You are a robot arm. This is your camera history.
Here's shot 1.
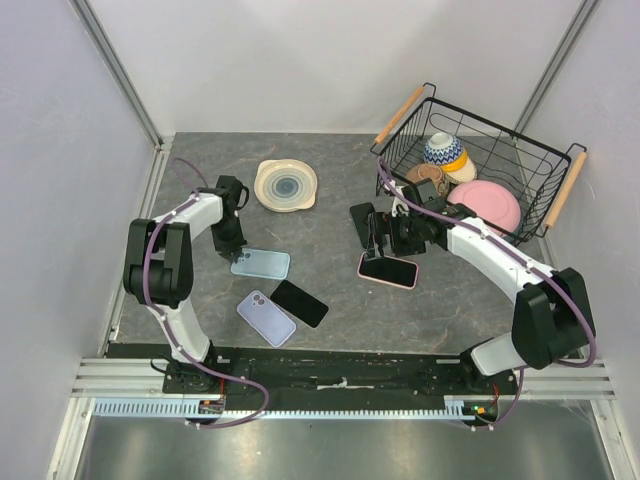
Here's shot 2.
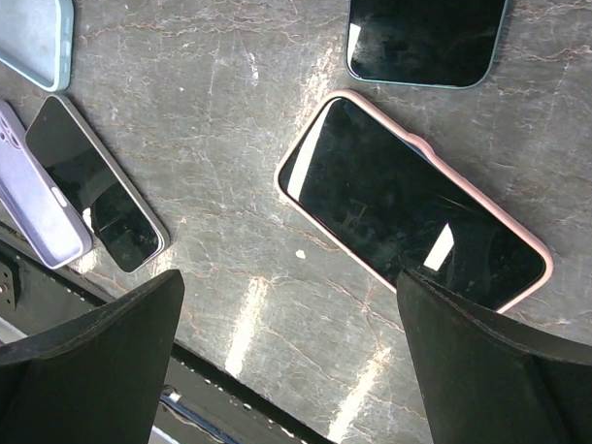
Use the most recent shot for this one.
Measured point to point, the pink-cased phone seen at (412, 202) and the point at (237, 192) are 0.12 meters apart.
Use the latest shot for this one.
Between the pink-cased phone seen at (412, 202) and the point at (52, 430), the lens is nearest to the point at (52, 430).
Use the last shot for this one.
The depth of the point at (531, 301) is 0.21 meters.
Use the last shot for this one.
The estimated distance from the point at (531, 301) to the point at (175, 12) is 0.27 meters.
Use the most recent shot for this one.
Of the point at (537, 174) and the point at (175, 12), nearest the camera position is the point at (537, 174).
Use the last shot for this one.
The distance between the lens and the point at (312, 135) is 0.22 meters.
